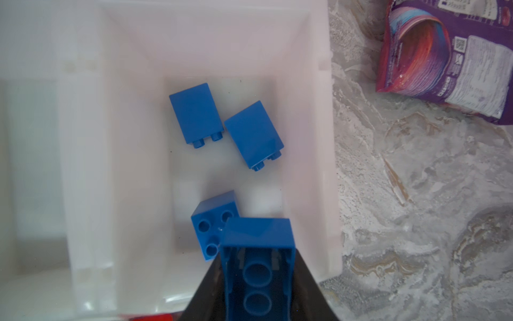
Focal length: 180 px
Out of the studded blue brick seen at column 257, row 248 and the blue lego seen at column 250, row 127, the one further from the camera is the blue lego.
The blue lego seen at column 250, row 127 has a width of 3.1 centimeters.
